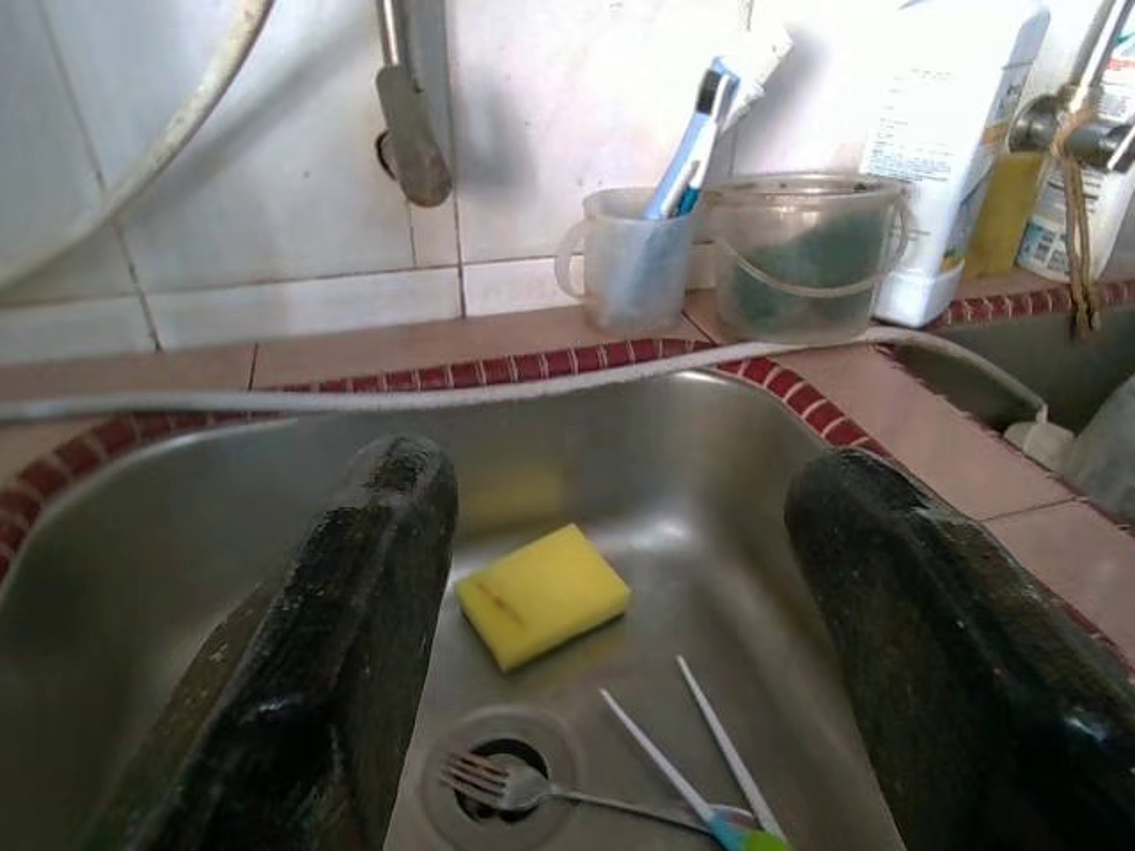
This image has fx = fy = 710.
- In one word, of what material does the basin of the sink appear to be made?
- Metal
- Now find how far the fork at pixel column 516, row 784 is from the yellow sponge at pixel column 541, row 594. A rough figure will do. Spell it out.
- Eleven centimetres.
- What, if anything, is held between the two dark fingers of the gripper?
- The gripper is not holding anything.
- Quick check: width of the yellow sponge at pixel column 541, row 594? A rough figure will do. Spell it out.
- Ten centimetres.
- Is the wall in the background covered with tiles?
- Yes, the wall in the background is covered with tiles.
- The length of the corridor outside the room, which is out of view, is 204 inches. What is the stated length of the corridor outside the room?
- 204 inches
